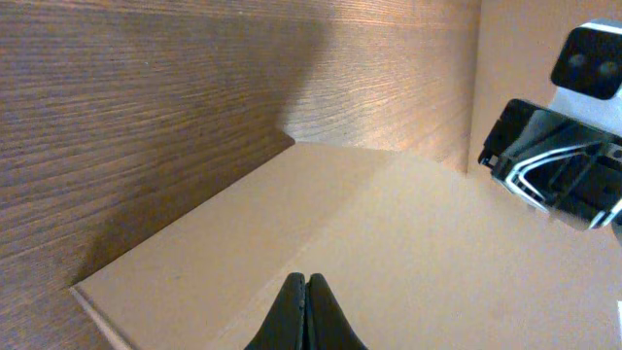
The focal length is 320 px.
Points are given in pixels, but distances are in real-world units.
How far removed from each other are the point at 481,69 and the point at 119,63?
0.88 meters

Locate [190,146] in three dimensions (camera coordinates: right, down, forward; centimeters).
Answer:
(-8.0, -1.9, 20.6)

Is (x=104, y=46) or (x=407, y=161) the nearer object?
(x=104, y=46)

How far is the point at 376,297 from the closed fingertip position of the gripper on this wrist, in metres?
0.04

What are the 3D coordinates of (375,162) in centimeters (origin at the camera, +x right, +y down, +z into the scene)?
(4.5, -0.9, 22.4)

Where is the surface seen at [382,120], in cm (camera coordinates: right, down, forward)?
(9.3, -7.4, 42.2)

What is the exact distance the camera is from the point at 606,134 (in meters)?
0.21

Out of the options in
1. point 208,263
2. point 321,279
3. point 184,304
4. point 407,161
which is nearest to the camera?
point 321,279

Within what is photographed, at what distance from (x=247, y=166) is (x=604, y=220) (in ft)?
0.86

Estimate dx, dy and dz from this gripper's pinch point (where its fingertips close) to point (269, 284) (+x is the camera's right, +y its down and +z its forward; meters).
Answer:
(-0.018, 0.013, 0.042)

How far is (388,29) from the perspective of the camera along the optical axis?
401 mm

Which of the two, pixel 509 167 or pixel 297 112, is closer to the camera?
pixel 509 167

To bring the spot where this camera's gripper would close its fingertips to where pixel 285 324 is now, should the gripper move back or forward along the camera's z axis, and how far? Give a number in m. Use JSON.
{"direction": "back", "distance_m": 0.032}

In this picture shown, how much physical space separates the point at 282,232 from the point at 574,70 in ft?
0.78

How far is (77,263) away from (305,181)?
0.448 ft

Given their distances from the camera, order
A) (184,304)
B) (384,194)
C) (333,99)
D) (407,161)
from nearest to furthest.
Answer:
1. (184,304)
2. (384,194)
3. (407,161)
4. (333,99)

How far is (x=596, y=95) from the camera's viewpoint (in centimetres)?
22.0

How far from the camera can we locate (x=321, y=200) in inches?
7.47

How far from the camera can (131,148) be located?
0.18m

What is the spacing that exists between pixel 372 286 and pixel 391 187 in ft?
0.26

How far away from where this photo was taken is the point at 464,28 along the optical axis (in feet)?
2.23

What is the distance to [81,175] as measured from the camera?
0.523 ft

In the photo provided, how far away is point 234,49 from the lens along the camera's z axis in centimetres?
22.3

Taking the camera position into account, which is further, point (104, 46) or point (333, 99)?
point (333, 99)

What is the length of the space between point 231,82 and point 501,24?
814 millimetres

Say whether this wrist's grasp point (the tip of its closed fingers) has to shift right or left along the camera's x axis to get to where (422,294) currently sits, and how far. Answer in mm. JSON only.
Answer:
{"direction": "right", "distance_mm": 46}

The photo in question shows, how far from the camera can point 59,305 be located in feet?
0.52
